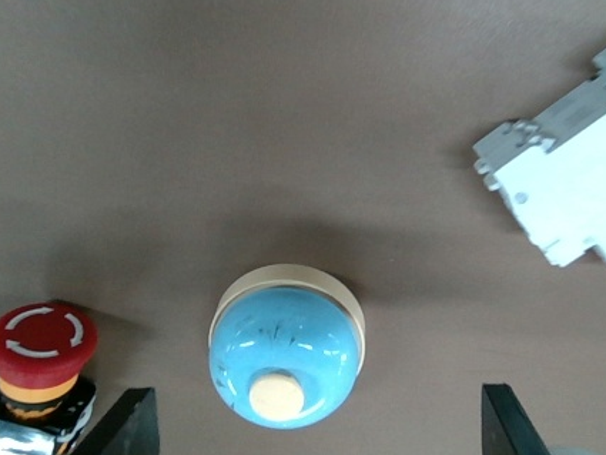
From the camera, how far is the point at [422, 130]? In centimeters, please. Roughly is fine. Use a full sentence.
The distance between the lens and the point at [422, 130] is 20 centimeters.
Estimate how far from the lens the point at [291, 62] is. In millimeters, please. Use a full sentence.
The range from the camera to the point at [291, 62] is 194 millimeters.
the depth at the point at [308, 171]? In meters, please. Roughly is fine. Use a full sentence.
Along the camera's viewing axis, the point at [308, 171] is 0.21 meters out.
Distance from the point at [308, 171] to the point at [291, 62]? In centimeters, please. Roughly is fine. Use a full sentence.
The distance from the point at [291, 62] to the point at [308, 171] is 4 centimeters.
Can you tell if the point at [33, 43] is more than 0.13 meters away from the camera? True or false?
True
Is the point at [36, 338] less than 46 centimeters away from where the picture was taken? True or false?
True
